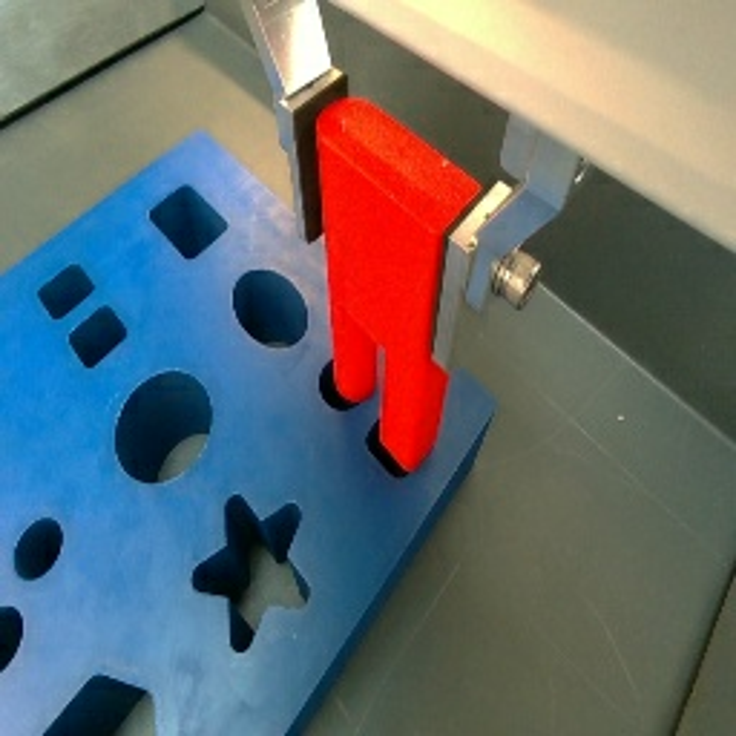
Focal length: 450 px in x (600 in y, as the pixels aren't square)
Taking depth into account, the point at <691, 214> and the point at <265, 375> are 6.9 in apart.
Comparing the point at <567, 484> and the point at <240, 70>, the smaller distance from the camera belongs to the point at <567, 484>.
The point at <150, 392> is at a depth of 8.5 in.
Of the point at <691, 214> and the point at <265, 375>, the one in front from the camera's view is the point at <691, 214>.
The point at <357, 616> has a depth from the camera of 6.7 in.
